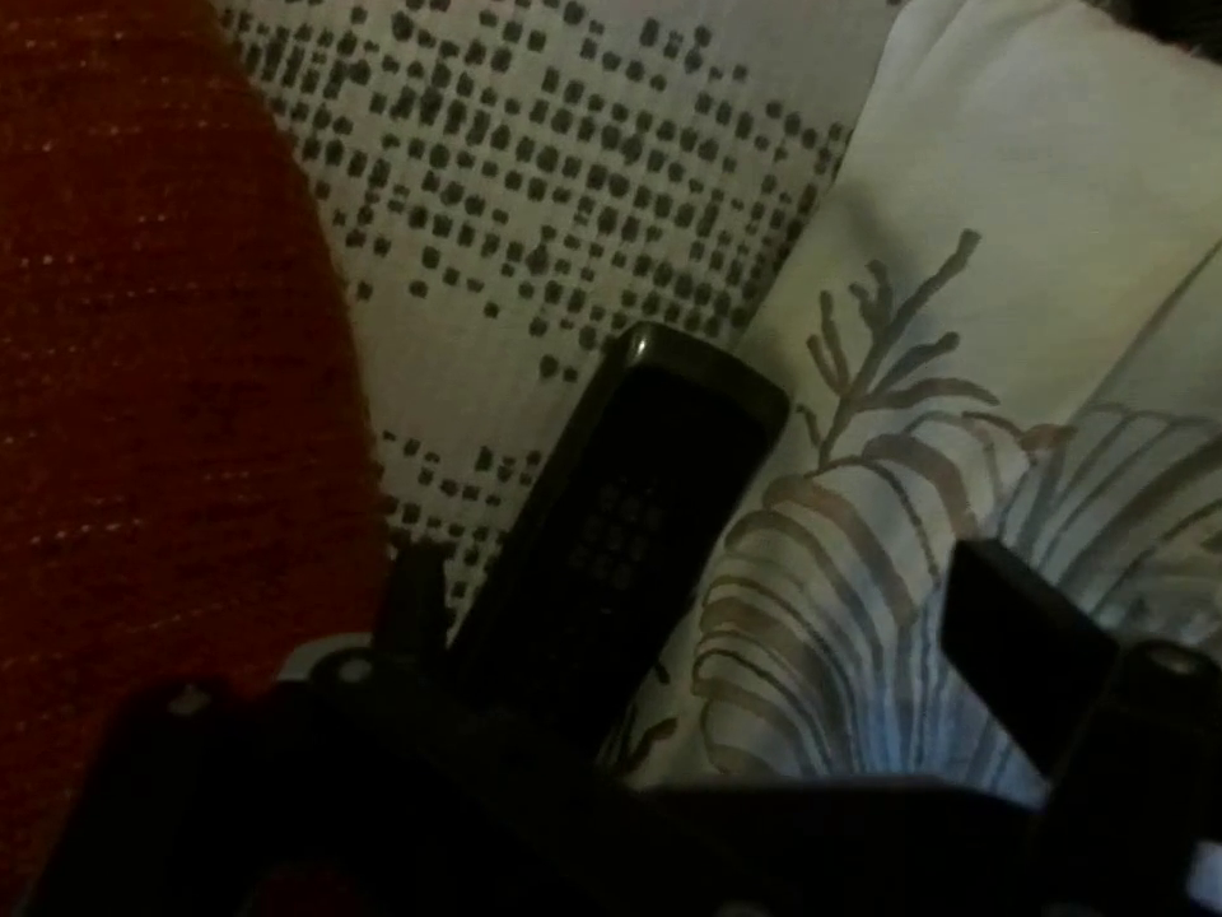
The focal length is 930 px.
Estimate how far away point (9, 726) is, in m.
0.174
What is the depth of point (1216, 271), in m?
0.201
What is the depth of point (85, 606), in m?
0.183
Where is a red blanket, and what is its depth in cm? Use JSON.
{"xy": [46, 381], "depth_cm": 18.6}
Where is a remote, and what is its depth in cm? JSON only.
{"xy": [615, 540], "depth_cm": 26.0}
